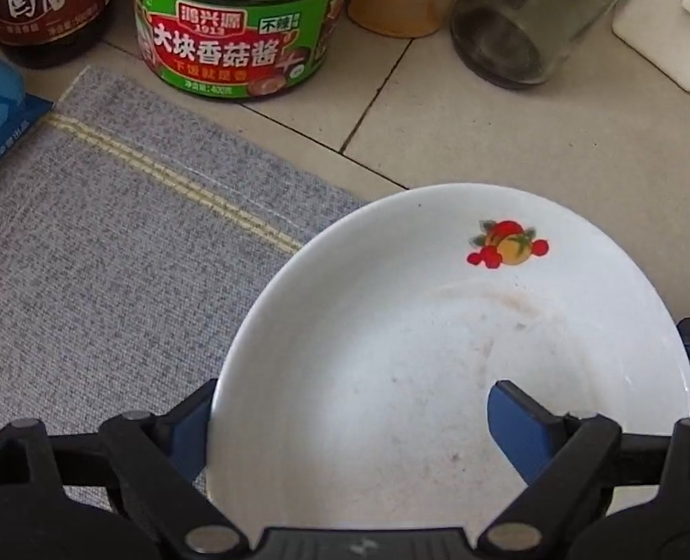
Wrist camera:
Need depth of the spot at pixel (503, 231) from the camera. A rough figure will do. 0.17 m
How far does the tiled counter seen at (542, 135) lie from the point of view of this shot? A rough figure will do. 0.25 m
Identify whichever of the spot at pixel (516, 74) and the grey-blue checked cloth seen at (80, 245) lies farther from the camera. the spot at pixel (516, 74)
